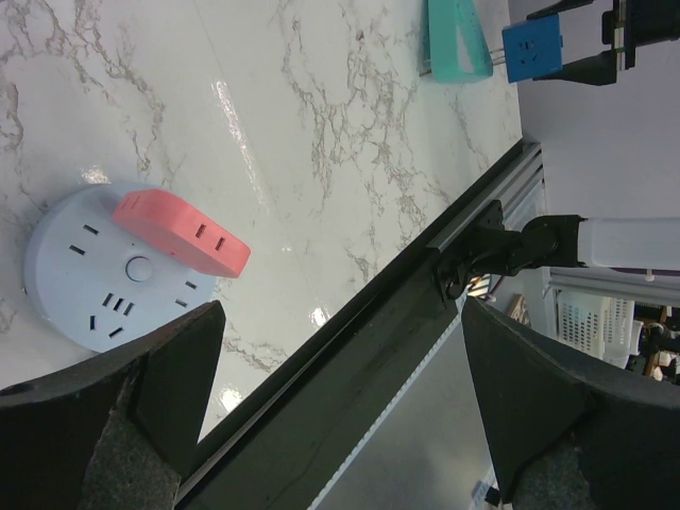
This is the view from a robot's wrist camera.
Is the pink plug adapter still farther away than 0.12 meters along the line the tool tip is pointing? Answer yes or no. No.
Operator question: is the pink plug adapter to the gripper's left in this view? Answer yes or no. Yes.
